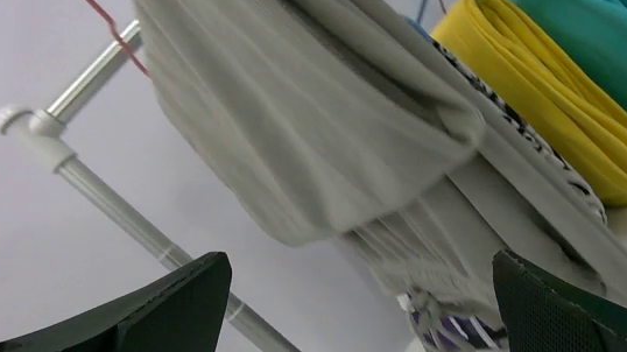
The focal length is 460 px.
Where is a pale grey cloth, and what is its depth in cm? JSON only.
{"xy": [314, 100], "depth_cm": 18.7}
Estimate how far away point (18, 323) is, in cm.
54.6
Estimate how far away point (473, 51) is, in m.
0.400
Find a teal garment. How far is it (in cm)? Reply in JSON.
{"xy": [626, 5], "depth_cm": 35.9}
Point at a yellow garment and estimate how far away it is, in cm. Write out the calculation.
Location: (492, 36)
Opposite edges: (531, 124), (581, 71)
Size in the image = sqrt((581 - 531)^2 + (124 - 71)^2) = 73 px
True size ≈ 6.0 cm
Depth = focal length * true size / size in the image = 460 * 6.0 / 73 = 37.8 cm
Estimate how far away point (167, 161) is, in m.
0.590
